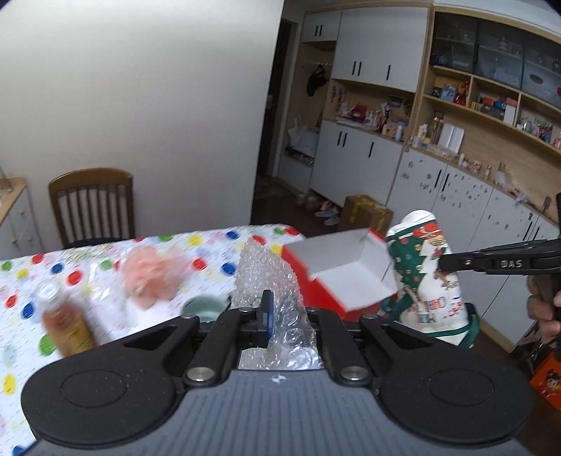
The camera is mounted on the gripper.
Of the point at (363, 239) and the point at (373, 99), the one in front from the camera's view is the point at (363, 239).
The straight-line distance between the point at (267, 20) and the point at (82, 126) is one hundred two centimetres.
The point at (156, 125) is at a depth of one hundred three centimetres.
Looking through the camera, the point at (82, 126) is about eighty-two centimetres away.
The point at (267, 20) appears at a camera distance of one hundred one centimetres.
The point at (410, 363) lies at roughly six centimetres from the camera.
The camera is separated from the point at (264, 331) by nine centimetres.
